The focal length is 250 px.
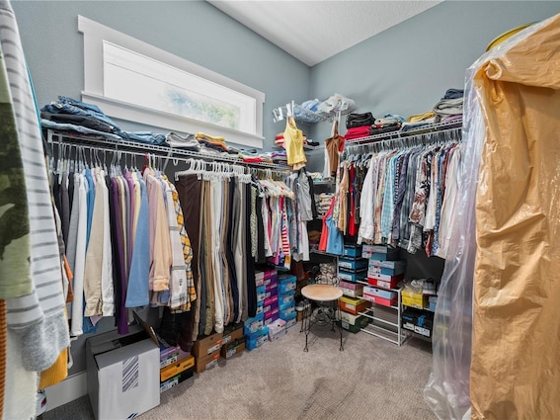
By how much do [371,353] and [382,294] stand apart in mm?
496

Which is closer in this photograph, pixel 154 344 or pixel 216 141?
pixel 154 344

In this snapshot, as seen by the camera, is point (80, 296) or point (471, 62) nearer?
point (80, 296)

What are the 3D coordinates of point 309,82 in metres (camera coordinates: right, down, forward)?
(0.41, -1.74, 3.45)

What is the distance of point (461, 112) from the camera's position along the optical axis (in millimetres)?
1784

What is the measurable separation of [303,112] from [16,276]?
2914 millimetres

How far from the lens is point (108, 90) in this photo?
6.35ft

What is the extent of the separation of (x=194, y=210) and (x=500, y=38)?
6.76 ft

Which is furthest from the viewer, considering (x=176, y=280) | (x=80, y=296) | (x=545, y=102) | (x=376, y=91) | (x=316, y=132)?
(x=316, y=132)

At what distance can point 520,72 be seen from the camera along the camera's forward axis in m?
0.97

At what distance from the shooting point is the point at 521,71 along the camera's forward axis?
97 centimetres

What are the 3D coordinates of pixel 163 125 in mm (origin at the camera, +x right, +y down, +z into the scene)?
(-979, -718, 2189)

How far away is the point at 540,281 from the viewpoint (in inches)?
37.7

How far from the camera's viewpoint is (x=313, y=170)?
3.43m

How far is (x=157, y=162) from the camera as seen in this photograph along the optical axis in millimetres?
2058

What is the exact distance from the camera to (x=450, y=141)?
201 centimetres

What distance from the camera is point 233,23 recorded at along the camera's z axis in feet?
8.44

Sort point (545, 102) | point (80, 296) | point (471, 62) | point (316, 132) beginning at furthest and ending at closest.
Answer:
point (316, 132), point (471, 62), point (80, 296), point (545, 102)

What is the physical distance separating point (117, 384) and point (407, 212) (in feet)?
7.24

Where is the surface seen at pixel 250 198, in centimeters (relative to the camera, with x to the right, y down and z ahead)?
(-23, -10, 206)

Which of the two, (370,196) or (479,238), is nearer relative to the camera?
(479,238)

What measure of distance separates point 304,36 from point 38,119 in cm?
293

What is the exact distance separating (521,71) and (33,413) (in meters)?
1.80
